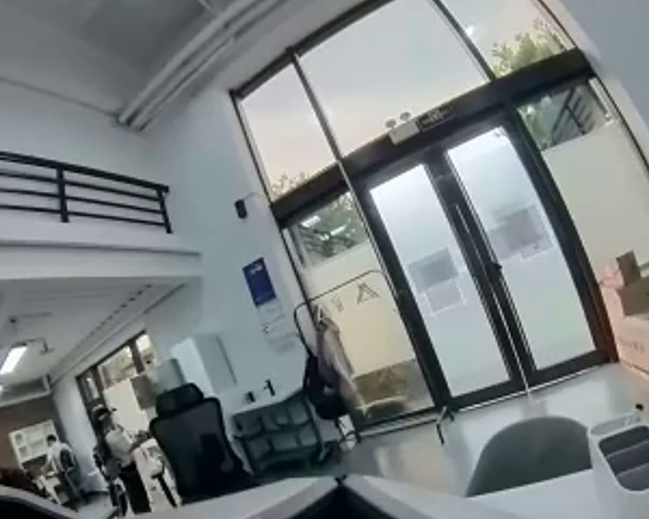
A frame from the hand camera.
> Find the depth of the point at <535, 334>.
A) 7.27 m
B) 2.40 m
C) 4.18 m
B)
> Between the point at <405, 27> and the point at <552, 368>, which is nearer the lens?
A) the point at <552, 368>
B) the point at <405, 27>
A)
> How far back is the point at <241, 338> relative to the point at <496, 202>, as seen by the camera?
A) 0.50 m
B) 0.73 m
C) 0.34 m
B)
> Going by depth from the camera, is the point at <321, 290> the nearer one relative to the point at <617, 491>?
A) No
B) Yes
A)
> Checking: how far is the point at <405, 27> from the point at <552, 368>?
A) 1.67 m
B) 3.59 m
B)
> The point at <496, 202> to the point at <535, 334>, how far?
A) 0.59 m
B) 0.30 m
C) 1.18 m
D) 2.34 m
C)
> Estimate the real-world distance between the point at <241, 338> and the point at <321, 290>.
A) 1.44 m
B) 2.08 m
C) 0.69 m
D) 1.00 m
D)
